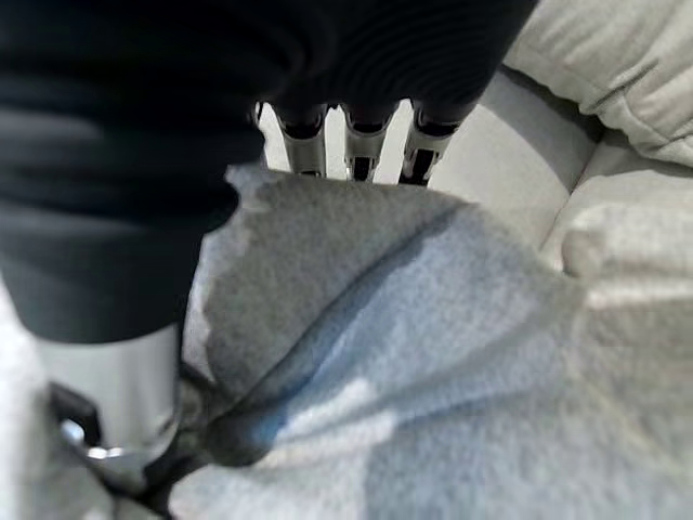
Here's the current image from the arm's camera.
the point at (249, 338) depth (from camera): 4 in
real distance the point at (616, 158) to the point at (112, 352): 19 in
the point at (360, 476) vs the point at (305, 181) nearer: The point at (360, 476)
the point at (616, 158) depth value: 15 in
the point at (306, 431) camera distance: 4 in
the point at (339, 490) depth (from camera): 3 in
